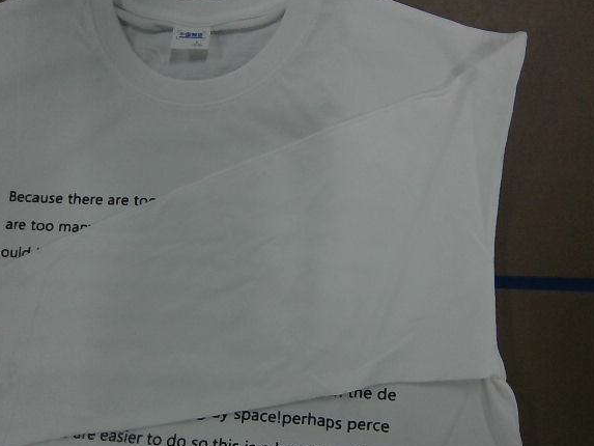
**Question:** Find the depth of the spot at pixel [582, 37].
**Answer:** 37.4 centimeters

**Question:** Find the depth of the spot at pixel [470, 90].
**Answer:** 37.7 centimeters

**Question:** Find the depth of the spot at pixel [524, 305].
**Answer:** 35.4 centimeters

